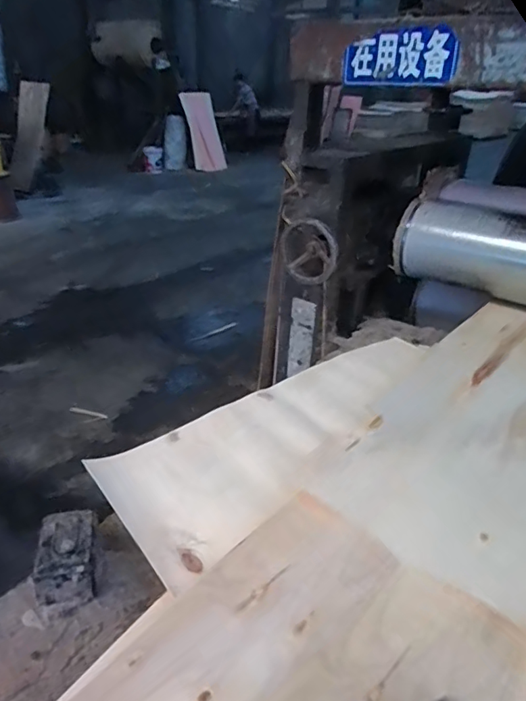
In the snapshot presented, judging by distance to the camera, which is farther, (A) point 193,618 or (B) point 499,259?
(B) point 499,259

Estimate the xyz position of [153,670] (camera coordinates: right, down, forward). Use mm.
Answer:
(-109, 318, 499)

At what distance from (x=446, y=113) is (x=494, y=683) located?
1.53 meters

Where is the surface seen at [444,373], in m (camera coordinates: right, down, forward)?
(0.338, 0.043, 0.939)

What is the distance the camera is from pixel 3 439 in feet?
6.65

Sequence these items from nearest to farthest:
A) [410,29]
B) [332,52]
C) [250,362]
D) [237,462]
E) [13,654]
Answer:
[13,654], [237,462], [410,29], [332,52], [250,362]

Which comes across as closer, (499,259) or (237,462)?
(237,462)

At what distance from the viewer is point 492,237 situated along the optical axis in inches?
46.59

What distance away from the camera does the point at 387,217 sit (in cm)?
136.1

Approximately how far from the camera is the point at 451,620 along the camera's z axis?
0.55 metres

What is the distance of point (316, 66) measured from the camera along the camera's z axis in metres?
1.11

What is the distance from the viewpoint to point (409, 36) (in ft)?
3.11

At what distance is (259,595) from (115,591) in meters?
0.23

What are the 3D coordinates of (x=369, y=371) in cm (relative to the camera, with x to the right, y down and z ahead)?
(22.7, 4.4, 107.4)

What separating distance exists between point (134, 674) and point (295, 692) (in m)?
0.16

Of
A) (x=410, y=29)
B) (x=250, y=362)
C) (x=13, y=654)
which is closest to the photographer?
(x=13, y=654)

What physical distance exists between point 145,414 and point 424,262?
4.765 feet

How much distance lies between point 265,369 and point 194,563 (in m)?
0.89

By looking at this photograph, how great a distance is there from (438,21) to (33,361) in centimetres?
240.4

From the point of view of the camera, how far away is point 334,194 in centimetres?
114.2

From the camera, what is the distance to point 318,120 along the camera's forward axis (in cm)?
116.2

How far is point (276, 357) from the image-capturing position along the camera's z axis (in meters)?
1.49

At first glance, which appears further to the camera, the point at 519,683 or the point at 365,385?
the point at 365,385
